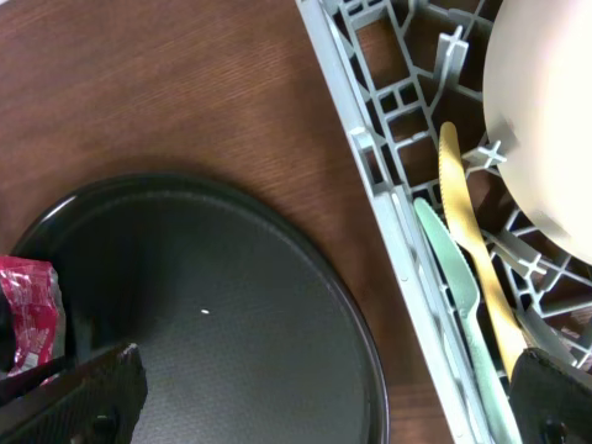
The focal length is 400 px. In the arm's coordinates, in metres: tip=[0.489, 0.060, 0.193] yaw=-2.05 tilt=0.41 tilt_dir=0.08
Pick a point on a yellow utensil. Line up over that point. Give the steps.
Yellow utensil: pixel (459, 211)
Going straight down, the gripper lands at: (392, 247)
Error right in the picture ≈ 0.043 m
Error up in the picture ≈ 0.028 m
Picture right, in the arm's axes = (cos(yaw), sin(yaw)) = (cos(-2.05), sin(-2.05)) = (-0.461, -0.887)
Picture up, in the arm's axes = (-sin(yaw), cos(yaw)) = (0.887, -0.461)
Move = error right × picture right + error up × picture up = 0.043 × (-0.461, -0.887) + 0.028 × (0.887, -0.461) = (0.005, -0.051) m
Target = tip + move = (0.489, 0.060) + (0.005, -0.051) = (0.494, 0.009) m
Distance to move = √(0.005² + (-0.051)²) = 0.051 m
Lined up before moving (within 0.02 m)? 0.051 ≥ 0.02, so no
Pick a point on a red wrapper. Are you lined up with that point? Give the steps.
Red wrapper: pixel (26, 276)
Going straight down, the gripper lands at: (392, 247)
Error right in the picture ≈ -0.313 m
Error up in the picture ≈ -0.035 m
Picture right, in the arm's axes = (cos(yaw), sin(yaw)) = (cos(-2.05), sin(-2.05)) = (-0.461, -0.887)
Picture up, in the arm's axes = (-sin(yaw), cos(yaw)) = (0.887, -0.461)
Move = error right × picture right + error up × picture up = -0.313 × (-0.461, -0.887) + (-0.035) × (0.887, -0.461) = (0.113, 0.294) m
Target = tip + move = (0.489, 0.060) + (0.113, 0.294) = (0.602, 0.354) m
Distance to move = √(0.113² + 0.294²) = 0.315 m
Lined up (within 0.02 m)? 0.315 ≥ 0.02, so no
